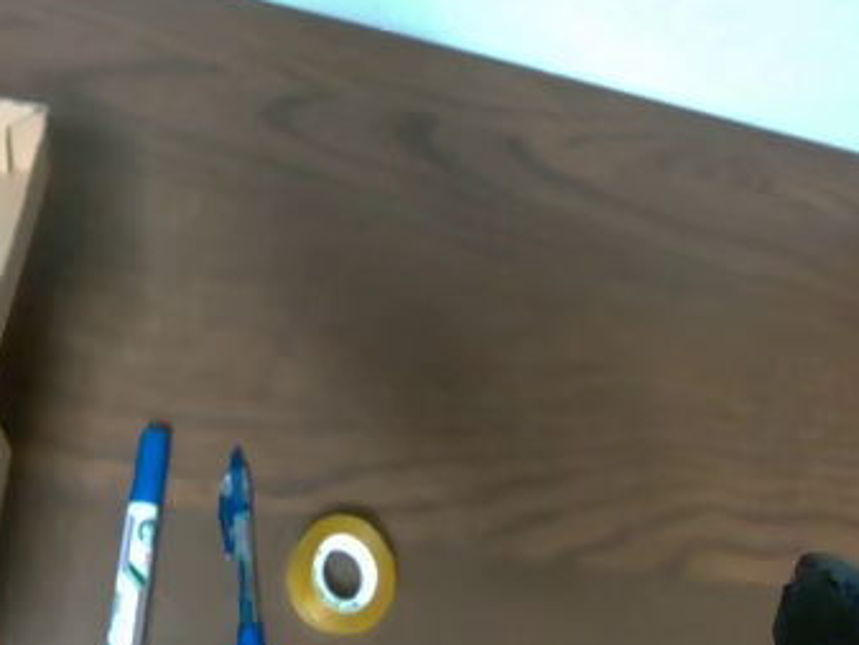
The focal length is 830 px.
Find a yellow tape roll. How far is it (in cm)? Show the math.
Pixel: (337, 610)
Opposite edges: (342, 516), (342, 633)
Apparent size = 633 - 516 = 117 px
Physical size ≈ 5.8 cm
Distance from the camera = focal length · physical size / apparent size = 830 · 5.8 / 117 = 41.1 cm
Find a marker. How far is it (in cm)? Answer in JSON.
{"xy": [133, 582], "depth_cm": 39.7}
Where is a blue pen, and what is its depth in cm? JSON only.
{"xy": [235, 483], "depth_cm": 43.7}
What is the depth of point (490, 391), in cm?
49.9
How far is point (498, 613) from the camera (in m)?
0.45
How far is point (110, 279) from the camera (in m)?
0.47
